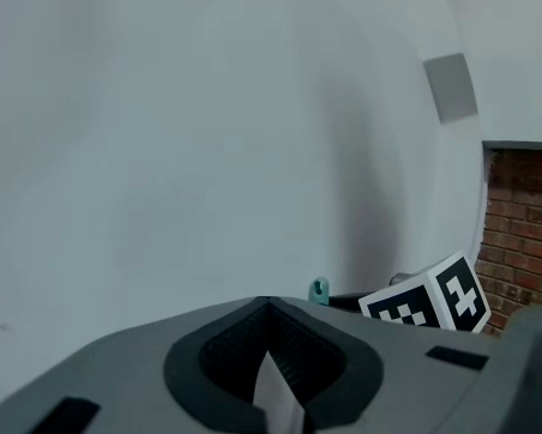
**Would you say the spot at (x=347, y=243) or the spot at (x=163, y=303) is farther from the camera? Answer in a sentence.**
It's the spot at (x=347, y=243).

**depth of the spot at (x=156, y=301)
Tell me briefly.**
Looks like 7 inches.

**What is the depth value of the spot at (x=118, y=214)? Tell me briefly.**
Close to 5 inches.

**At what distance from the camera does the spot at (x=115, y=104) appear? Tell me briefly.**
Approximately 5 inches.

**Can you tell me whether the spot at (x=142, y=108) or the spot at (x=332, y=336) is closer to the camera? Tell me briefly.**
Going with the spot at (x=332, y=336).

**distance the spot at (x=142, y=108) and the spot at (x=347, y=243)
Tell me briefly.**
Just about 13 inches.

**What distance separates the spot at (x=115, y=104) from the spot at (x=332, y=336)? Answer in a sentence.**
My estimate is 9 inches.

